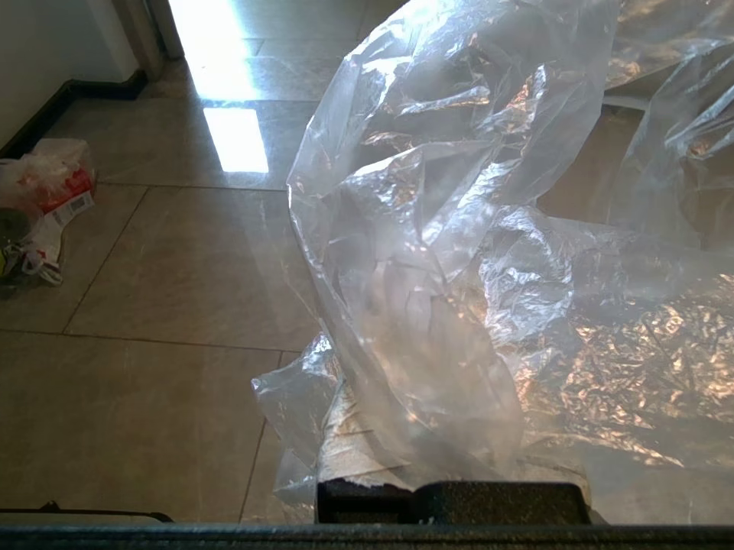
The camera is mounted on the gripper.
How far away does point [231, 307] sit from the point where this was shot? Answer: 903 millimeters
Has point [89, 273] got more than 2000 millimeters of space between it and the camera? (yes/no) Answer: no
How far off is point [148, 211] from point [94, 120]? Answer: 449 millimeters
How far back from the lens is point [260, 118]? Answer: 1302 millimeters
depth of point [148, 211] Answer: 1088 millimeters
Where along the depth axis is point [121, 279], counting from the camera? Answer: 965 millimeters
